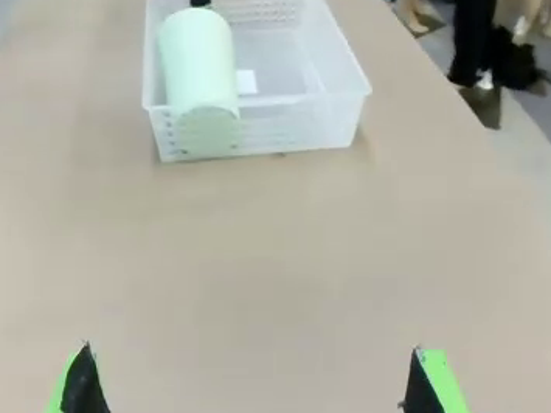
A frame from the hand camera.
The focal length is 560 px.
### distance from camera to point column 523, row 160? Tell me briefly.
186.2 centimeters, roughly.

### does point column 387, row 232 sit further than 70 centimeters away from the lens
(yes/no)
no

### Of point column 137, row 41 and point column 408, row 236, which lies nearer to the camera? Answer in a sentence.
Point column 408, row 236 is closer to the camera.

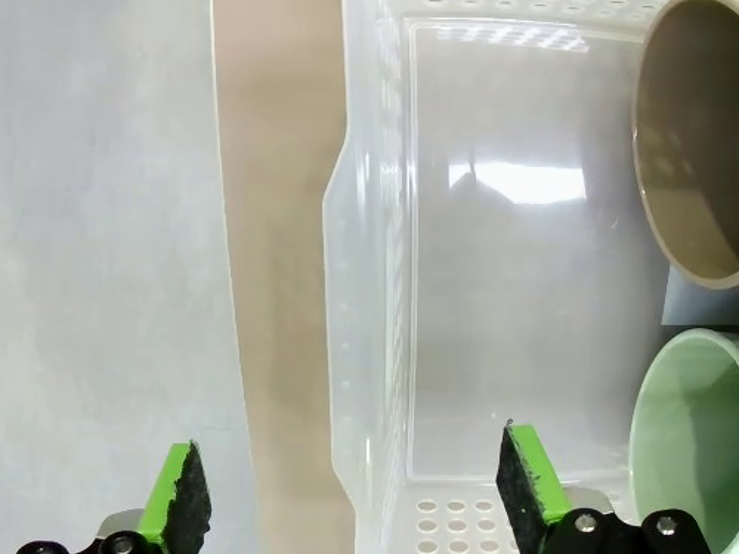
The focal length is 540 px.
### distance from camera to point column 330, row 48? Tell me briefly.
18.3 centimeters, roughly.

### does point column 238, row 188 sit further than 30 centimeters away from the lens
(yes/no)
no

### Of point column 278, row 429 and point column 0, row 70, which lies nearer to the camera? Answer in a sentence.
Point column 278, row 429 is closer to the camera.

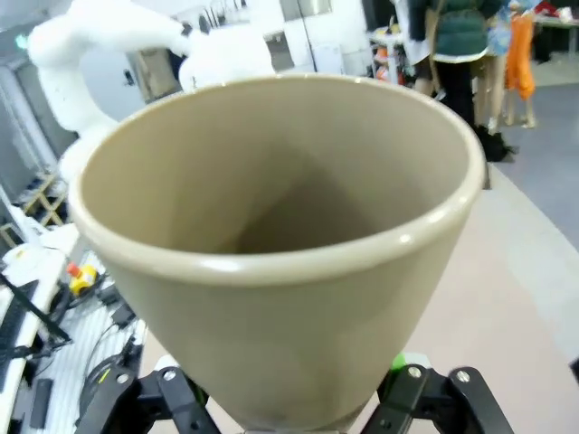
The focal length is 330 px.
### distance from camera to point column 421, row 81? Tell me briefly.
198.9 centimeters, roughly.

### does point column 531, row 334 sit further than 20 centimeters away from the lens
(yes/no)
yes

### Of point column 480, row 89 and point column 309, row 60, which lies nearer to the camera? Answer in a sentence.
Point column 480, row 89 is closer to the camera.

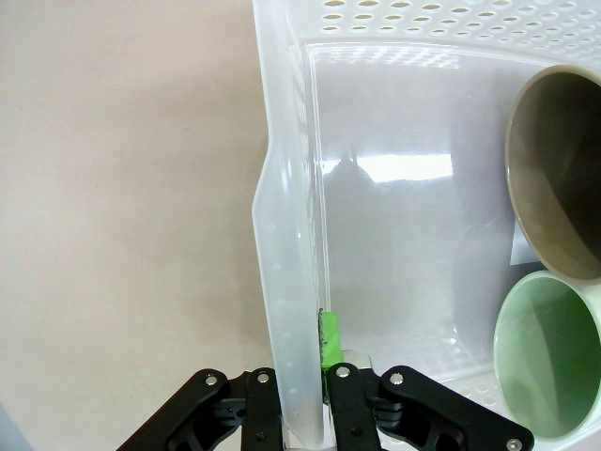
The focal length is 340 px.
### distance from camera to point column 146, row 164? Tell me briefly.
15.3 centimeters, roughly.

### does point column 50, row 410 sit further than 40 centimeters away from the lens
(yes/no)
no

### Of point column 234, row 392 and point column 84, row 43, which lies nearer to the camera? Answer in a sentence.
Point column 234, row 392 is closer to the camera.

